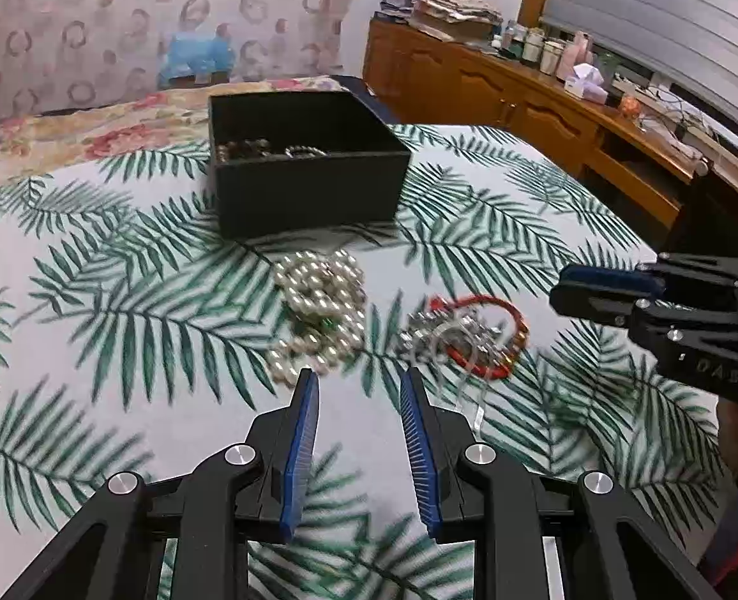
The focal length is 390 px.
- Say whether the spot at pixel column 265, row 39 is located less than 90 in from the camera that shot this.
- yes
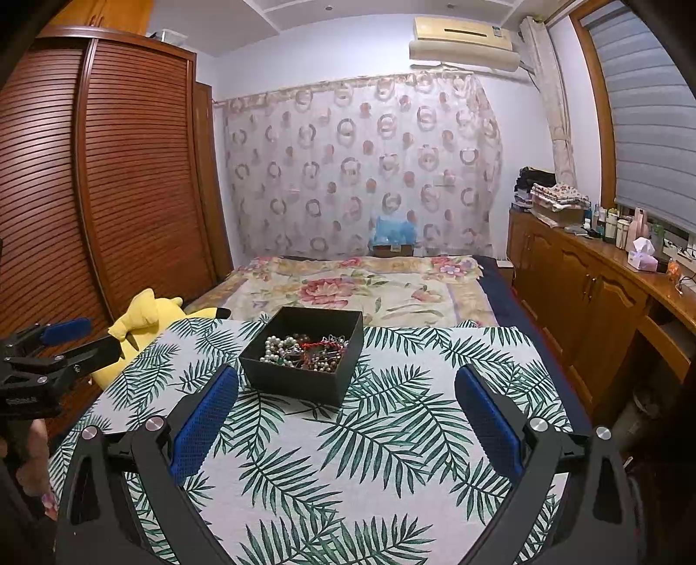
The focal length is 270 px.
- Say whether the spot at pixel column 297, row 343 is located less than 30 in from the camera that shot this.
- yes
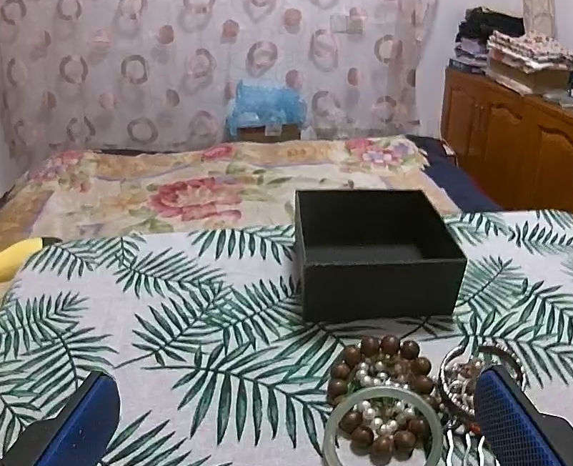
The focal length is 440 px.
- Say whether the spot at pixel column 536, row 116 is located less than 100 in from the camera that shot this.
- yes
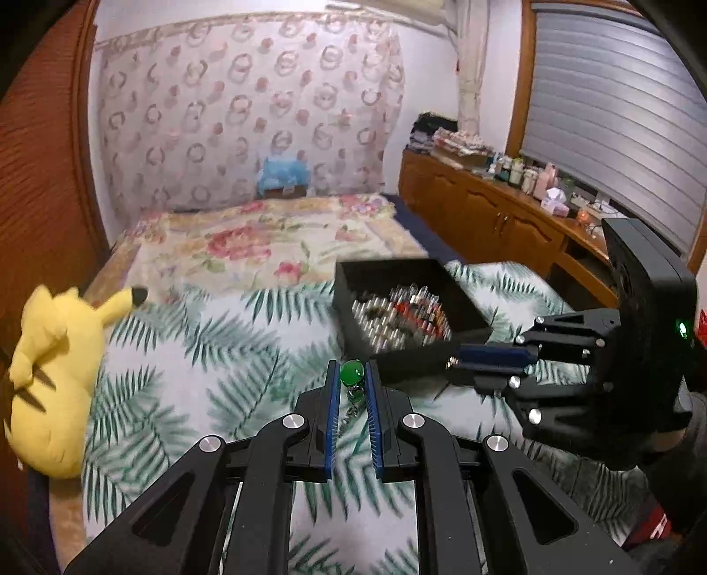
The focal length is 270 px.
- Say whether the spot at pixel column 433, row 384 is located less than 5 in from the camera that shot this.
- no
